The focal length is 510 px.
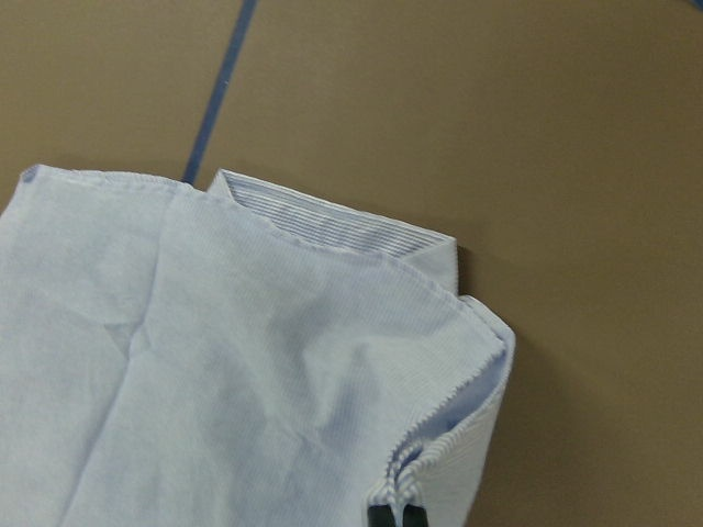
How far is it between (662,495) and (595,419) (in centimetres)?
5.0

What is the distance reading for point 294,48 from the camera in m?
0.329

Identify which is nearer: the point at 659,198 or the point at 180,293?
the point at 659,198

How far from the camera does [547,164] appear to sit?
0.286m

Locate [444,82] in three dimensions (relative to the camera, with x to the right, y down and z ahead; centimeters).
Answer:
(5.4, -10.7, 30.2)

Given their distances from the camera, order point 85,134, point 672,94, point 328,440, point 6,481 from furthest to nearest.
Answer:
point 6,481, point 85,134, point 328,440, point 672,94

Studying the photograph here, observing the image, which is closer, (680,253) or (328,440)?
(680,253)

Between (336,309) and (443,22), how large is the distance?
18.3 centimetres

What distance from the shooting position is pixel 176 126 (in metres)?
0.357

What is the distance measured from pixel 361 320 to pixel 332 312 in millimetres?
19

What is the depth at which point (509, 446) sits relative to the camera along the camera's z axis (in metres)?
0.294

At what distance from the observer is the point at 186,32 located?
352 mm

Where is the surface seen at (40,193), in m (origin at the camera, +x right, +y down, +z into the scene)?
(-0.244, -0.053, 0.395)

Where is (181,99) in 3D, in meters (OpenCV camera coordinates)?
(-0.119, -0.114, 0.355)

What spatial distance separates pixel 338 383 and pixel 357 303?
1.97 inches

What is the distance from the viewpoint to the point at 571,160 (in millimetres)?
282

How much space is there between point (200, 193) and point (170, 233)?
35 mm

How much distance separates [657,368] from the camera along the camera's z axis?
270mm

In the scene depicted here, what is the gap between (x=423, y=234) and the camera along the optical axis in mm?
300

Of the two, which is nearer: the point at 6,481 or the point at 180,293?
the point at 180,293

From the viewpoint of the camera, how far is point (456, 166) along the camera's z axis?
30.0 centimetres

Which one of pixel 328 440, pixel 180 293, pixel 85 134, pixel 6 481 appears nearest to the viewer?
pixel 328 440

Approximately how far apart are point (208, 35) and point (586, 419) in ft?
1.113
